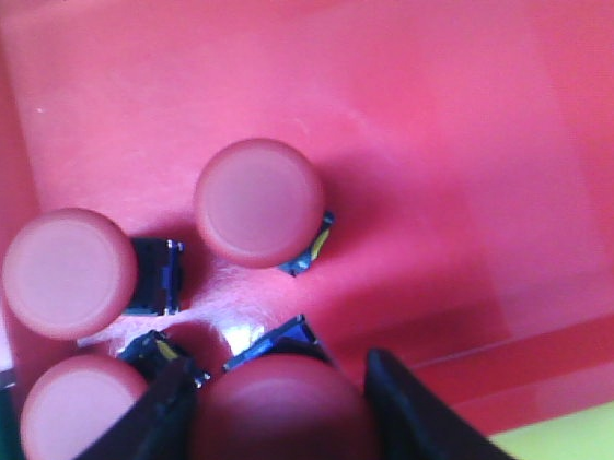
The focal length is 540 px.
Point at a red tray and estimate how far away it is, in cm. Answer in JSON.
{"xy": [453, 141], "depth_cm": 23.2}
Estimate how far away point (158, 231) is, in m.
0.23
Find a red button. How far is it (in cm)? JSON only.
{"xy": [286, 438], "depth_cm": 9.4}
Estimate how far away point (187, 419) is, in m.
0.10
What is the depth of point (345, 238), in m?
0.23
